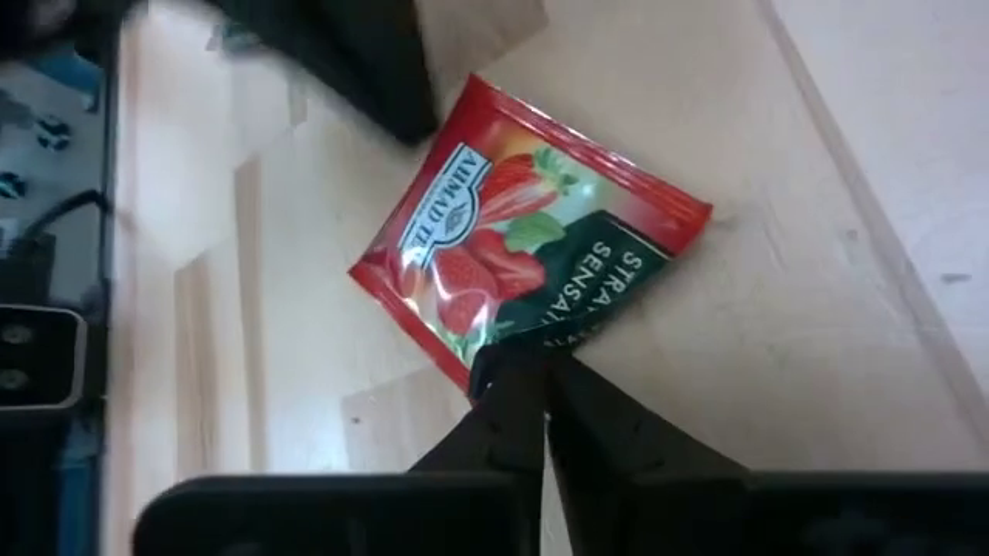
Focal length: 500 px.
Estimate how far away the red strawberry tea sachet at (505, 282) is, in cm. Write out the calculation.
True span ~ 6.1 cm
Edges: (449, 374), (592, 143)
Span in the image = sqrt((592 - 449)**2 + (374 - 143)**2) = 272 px
Distance = focal length * true span / span in the image = 500 * 6.1 / 272 = 11.2 cm
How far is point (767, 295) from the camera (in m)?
0.090
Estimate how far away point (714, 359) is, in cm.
9.3
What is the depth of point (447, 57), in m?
0.142
